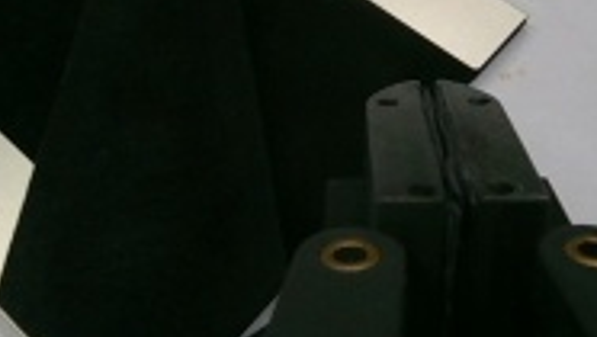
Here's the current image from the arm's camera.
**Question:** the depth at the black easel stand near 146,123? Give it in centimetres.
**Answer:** 19.1 centimeters

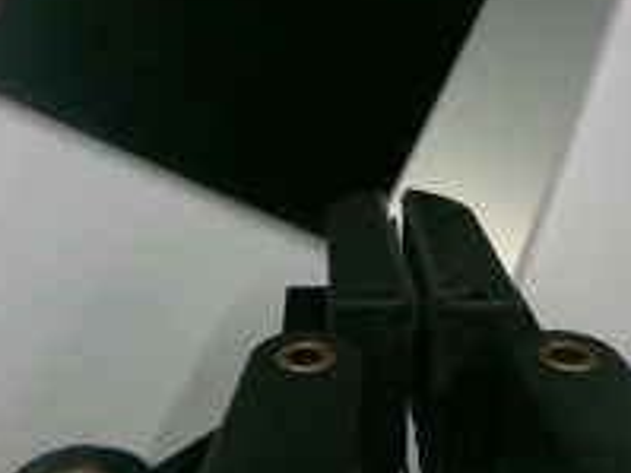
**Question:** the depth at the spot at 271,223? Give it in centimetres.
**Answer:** 14.4 centimeters

